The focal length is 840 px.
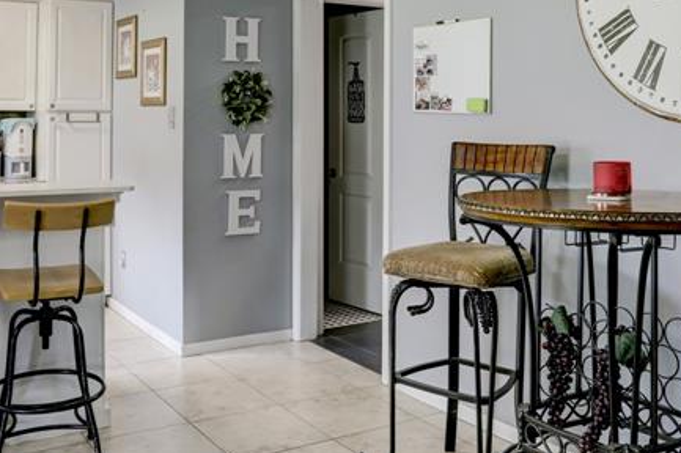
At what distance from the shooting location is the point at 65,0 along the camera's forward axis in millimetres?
5442

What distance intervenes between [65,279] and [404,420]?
5.42 feet

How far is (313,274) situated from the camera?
5.06 m

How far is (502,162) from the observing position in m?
3.38

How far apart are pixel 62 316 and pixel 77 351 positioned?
14 centimetres

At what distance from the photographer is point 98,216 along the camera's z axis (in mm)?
3067

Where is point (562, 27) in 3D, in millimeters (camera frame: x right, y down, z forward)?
(847, -771, 3243)

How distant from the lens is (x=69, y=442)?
3.52 m

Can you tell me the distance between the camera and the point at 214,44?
15.0 feet

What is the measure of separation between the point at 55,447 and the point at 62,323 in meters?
0.48

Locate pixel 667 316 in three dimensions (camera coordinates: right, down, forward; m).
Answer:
(1.11, 0.29, 3.07)

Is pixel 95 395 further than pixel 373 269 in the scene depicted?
No

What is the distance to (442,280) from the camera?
2892 millimetres

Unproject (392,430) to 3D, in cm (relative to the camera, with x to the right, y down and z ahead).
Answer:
(17, 71, 318)

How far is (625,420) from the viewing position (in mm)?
2644

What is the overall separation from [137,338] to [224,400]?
121cm

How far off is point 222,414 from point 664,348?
1.87 meters

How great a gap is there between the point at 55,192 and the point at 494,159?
1.76 metres

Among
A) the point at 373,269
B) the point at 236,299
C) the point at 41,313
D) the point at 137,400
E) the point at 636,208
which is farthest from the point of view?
the point at 373,269

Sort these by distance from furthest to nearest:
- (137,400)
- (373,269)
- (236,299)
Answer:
1. (373,269)
2. (236,299)
3. (137,400)

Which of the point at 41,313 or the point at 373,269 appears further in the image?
the point at 373,269

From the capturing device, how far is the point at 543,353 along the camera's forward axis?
134 inches
